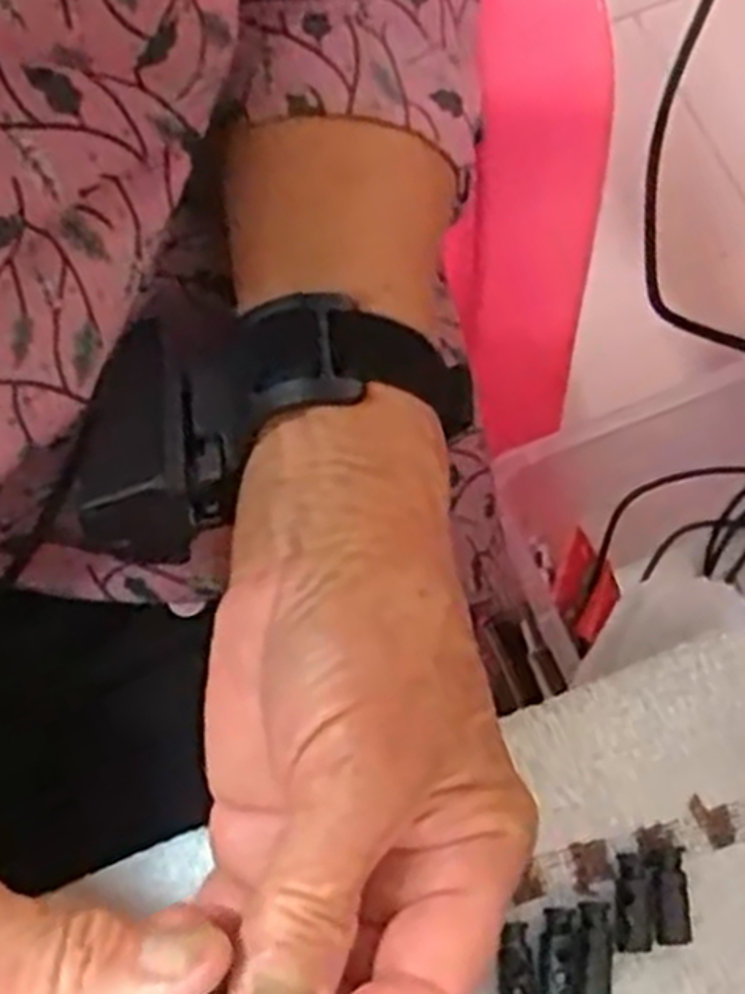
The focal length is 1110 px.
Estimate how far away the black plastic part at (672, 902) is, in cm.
28.4
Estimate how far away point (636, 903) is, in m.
0.281
